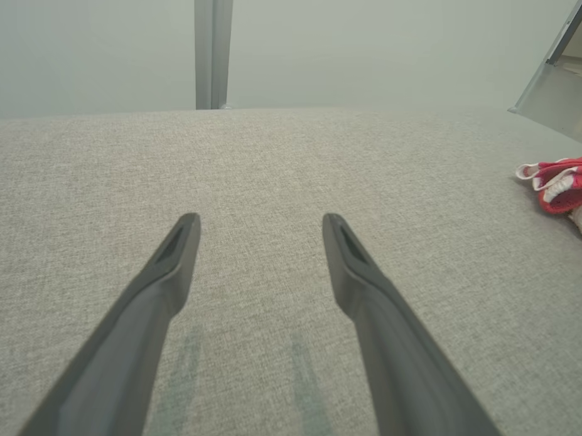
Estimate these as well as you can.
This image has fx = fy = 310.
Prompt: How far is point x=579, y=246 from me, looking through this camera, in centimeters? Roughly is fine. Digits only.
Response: 26

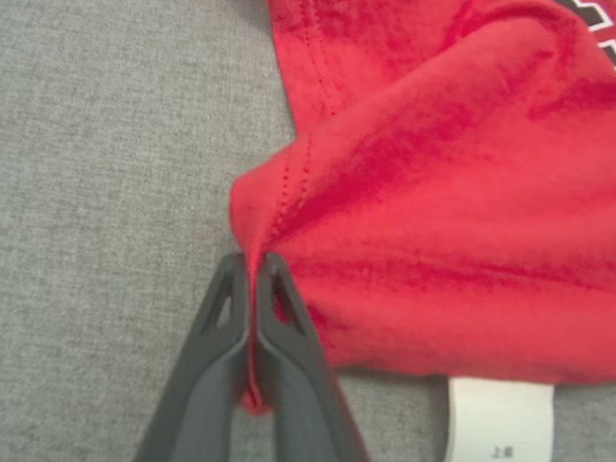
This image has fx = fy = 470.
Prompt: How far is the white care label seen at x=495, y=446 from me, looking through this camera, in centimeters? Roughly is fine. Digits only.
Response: 11

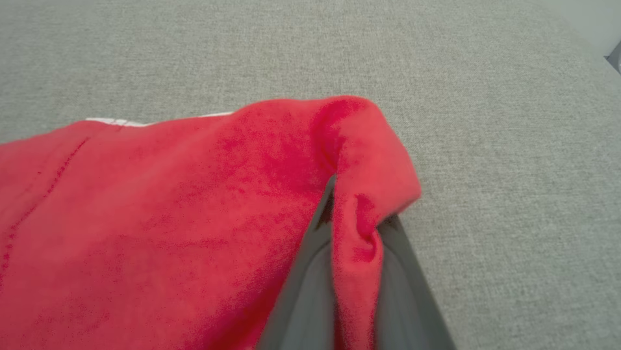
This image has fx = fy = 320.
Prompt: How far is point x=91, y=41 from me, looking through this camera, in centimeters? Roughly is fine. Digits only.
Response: 21

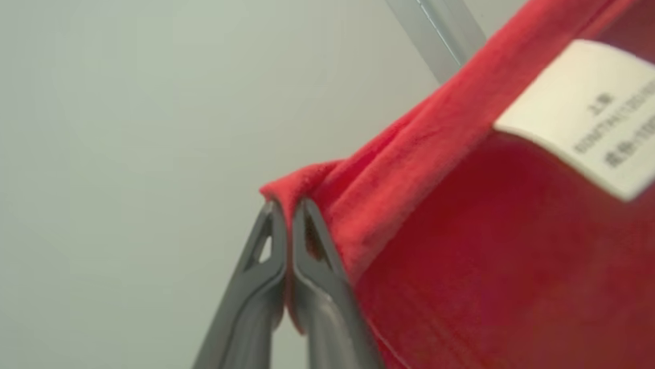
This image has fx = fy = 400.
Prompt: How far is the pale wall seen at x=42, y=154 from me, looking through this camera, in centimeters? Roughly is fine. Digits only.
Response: 44

